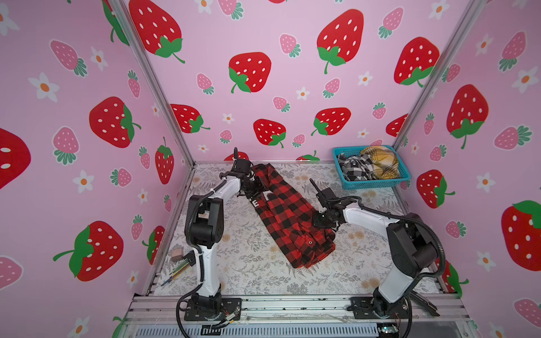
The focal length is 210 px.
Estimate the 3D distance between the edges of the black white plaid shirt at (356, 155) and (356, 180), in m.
0.17
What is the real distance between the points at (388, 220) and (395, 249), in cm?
7.6
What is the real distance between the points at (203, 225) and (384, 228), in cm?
48.0
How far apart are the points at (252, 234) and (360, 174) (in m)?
0.61
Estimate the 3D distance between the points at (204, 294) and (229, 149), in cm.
76.7
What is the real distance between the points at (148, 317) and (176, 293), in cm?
10.9
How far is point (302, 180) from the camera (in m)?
1.15
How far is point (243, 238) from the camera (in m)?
0.93
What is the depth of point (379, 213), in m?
0.56
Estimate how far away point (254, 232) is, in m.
0.96
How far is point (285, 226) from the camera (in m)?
0.95
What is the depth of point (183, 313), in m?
0.74
